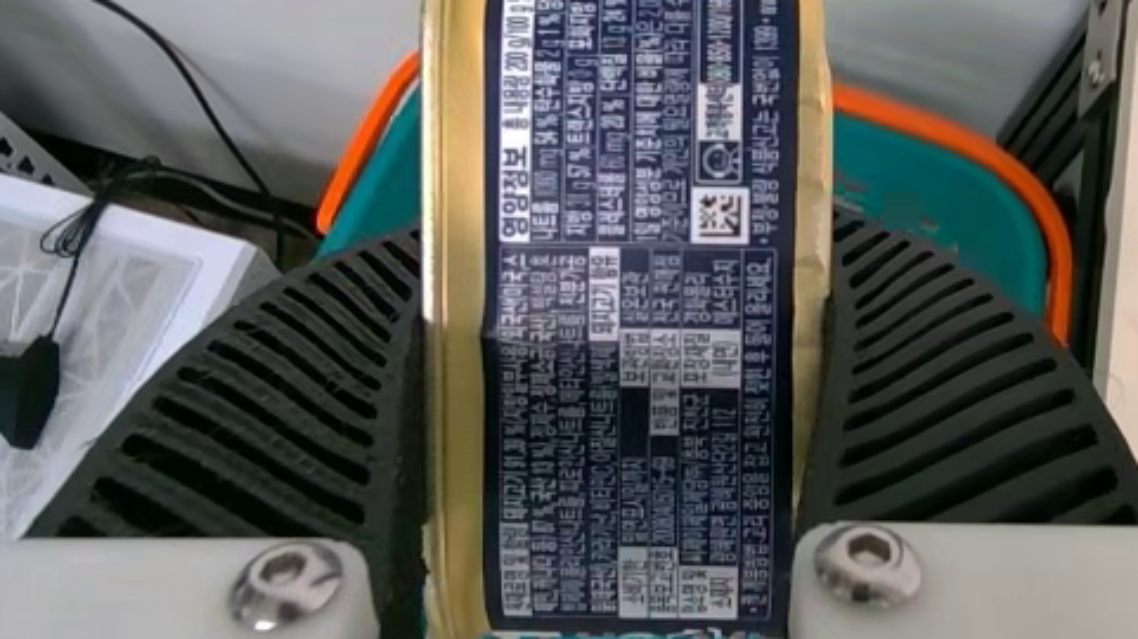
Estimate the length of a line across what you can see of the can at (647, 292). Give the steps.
Physical size ≈ 4.7 cm
Endpoints: (424, 292), (826, 292)
Size in the image = 826 - 424 = 402 px
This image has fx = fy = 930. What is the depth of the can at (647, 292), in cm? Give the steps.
Distance from the camera = focal length × physical size / size in the image = 930 × 4.7 / 402 = 10.9 cm
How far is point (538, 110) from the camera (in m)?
0.106
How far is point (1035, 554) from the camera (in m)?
0.067
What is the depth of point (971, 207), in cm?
40.6
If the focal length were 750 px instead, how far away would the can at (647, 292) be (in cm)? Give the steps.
Distance from the camera = focal length × physical size / size in the image = 750 × 4.7 / 402 = 8.8 cm
